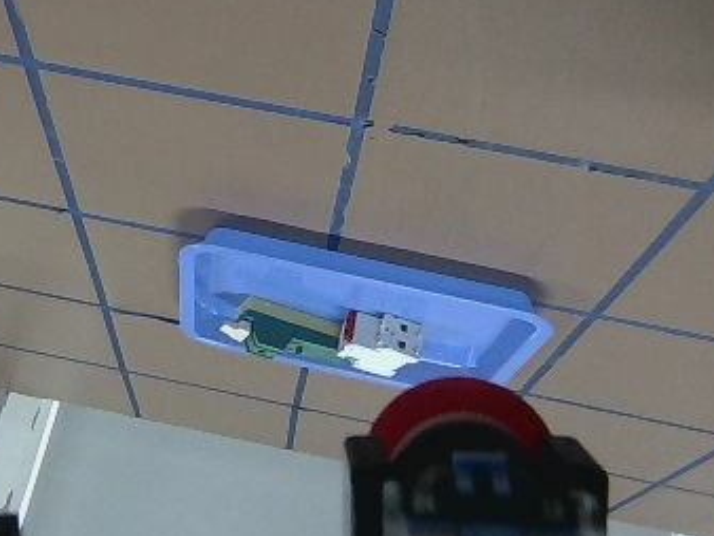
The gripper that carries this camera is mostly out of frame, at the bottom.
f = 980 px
The Euclidean distance from the gripper fingertips to the button near (474, 515) is 2.6cm.
